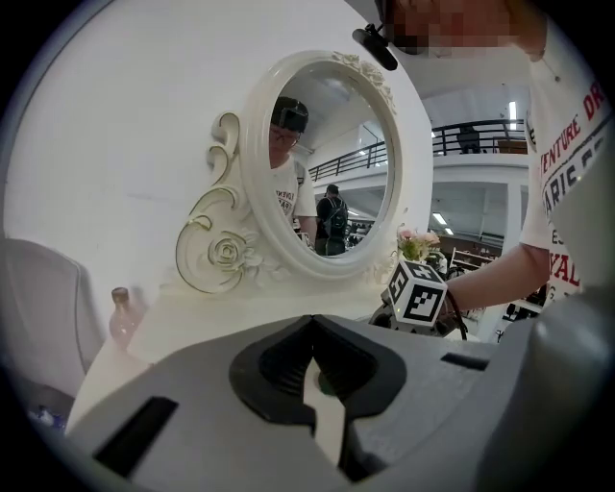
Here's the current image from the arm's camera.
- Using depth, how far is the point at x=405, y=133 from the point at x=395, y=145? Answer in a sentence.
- The estimated distance from the point at x=395, y=145 to the point at x=405, y=133 is 106 mm.
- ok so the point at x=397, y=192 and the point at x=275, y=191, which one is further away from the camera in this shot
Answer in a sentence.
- Comparing how far the point at x=397, y=192 and the point at x=275, y=191 are from the camera, the farther is the point at x=397, y=192.
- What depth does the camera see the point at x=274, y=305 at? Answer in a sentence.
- The depth of the point at x=274, y=305 is 276 mm.
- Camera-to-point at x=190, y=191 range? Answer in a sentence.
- The point at x=190, y=191 lies at roughly 211 mm from the camera.
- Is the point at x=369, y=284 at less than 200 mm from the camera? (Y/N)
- N.
